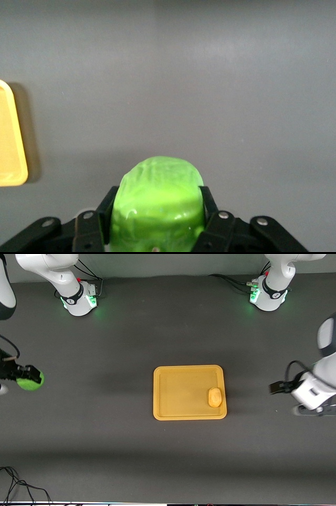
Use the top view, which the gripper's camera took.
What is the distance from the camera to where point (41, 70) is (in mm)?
488

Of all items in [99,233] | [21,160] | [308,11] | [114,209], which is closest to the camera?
[99,233]

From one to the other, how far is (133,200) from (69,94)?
0.44 metres

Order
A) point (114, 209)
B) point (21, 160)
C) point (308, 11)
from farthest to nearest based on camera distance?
point (21, 160) > point (308, 11) > point (114, 209)

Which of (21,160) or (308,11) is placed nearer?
(308,11)

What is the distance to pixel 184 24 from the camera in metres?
0.46

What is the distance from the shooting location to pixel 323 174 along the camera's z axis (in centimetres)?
51.1

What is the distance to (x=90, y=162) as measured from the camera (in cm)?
52.7

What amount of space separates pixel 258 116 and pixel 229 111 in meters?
0.07

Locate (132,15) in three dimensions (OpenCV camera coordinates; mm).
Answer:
(-84, -253, 459)

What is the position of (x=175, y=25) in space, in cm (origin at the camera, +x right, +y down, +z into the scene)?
(1.3, -23.0, 45.9)

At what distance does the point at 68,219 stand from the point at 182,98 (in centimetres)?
45.5

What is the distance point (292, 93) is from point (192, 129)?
0.818 feet

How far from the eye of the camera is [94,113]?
50.3cm

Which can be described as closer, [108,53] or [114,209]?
[114,209]

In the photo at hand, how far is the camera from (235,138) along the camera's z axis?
1.645 ft

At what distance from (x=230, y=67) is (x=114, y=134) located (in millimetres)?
322

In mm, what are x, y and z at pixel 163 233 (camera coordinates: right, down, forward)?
(-4, 69, 131)

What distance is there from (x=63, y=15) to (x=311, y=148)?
2.210 ft

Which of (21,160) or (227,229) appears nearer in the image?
(227,229)

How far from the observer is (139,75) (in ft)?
1.58

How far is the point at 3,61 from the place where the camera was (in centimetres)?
48.7

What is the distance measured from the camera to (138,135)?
0.51m
